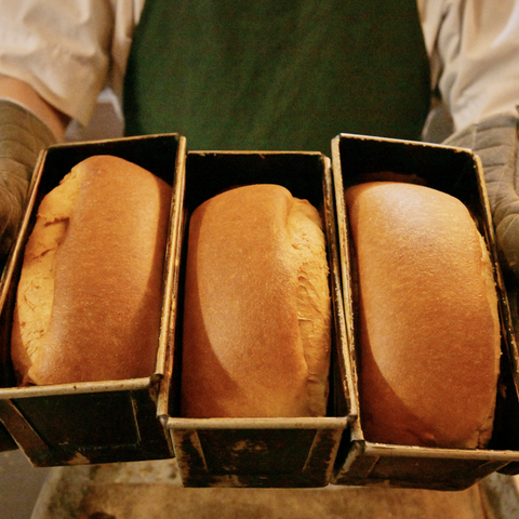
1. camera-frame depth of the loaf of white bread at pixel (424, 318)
37.0cm.
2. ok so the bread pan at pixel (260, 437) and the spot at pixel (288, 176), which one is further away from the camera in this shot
The spot at pixel (288, 176).
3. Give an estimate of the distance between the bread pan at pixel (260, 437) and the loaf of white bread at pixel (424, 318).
13.6cm.
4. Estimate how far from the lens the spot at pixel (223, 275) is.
39.6cm.
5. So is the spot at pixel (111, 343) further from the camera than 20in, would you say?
No.
